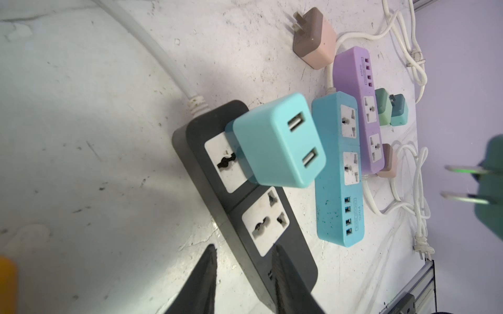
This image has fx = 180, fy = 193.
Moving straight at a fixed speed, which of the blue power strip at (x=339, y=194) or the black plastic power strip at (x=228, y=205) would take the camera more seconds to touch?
the blue power strip

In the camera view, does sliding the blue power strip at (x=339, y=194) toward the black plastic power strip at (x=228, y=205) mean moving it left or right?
left

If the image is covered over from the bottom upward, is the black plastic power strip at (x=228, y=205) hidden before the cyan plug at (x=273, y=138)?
yes

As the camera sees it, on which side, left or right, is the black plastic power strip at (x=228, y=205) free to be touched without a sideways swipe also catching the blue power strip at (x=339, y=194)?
left

